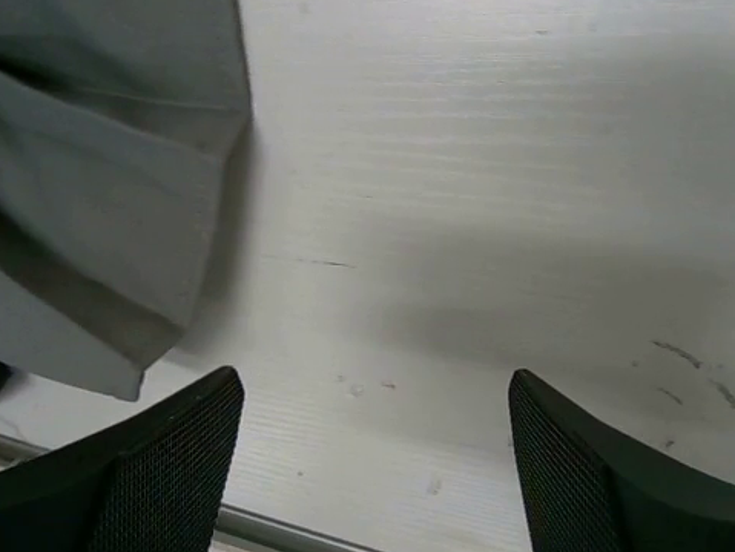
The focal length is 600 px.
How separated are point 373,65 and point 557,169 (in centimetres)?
5.9

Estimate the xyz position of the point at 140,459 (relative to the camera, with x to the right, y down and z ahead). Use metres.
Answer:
(-0.035, 0.028, 0.093)

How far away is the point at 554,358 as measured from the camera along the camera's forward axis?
0.631 ft

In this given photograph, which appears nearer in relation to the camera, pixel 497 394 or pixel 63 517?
pixel 63 517

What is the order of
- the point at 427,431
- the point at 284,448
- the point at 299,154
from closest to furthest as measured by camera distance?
the point at 299,154 → the point at 427,431 → the point at 284,448

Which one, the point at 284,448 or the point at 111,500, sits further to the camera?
the point at 284,448

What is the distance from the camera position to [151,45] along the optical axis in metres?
0.196

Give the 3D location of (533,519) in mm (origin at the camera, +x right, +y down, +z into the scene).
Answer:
(35, 51, 121)

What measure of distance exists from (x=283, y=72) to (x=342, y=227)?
0.051 m

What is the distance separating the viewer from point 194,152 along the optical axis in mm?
197

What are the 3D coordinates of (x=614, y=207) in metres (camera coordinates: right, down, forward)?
(0.067, -0.019, 0.162)

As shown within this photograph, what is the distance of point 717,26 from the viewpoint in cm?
13.3

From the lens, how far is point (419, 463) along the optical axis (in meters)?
0.243

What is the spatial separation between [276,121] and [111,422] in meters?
0.211

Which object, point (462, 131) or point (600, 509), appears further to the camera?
point (462, 131)

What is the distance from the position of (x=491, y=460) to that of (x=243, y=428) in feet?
0.387

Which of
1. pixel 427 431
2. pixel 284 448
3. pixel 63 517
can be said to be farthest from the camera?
pixel 284 448

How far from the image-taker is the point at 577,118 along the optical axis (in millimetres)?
155

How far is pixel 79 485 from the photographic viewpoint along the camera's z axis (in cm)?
7.8

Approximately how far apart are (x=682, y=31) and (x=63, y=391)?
0.324 metres

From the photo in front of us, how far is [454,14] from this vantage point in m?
0.156

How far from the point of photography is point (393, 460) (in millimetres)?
248
